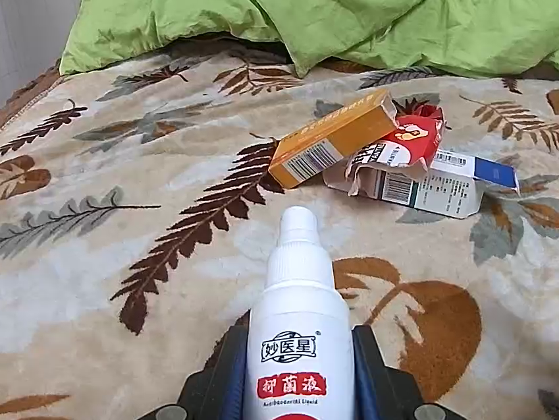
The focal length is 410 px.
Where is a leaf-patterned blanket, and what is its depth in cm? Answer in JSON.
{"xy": [39, 256], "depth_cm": 24.6}
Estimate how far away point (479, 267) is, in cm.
23.8
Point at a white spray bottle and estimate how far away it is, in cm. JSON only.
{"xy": [302, 386], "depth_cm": 8.9}
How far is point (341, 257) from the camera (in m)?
0.248
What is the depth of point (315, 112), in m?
0.425
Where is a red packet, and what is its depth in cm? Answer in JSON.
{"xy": [407, 141], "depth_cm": 27.1}
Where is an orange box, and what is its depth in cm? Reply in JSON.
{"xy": [333, 138], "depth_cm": 27.3}
